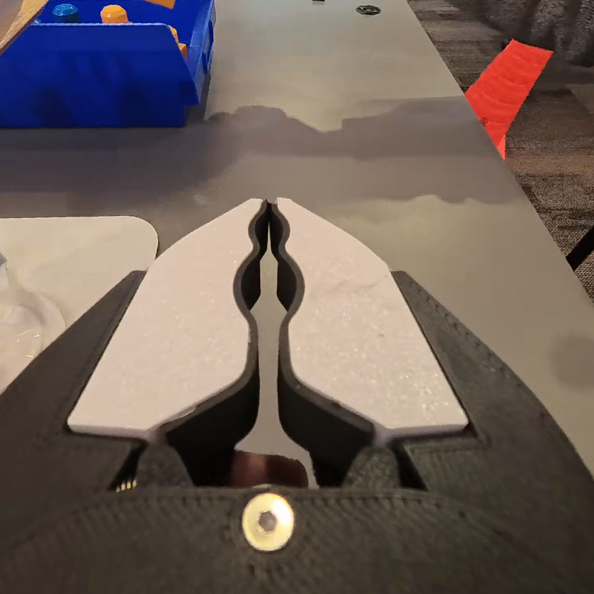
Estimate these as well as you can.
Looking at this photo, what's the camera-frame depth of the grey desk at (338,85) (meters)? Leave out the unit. 0.43
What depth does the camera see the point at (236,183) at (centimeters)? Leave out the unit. 33
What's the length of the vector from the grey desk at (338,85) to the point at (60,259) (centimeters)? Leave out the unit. 33
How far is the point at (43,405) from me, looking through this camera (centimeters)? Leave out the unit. 7
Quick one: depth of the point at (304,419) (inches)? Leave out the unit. 3
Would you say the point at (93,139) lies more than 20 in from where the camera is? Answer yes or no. No.
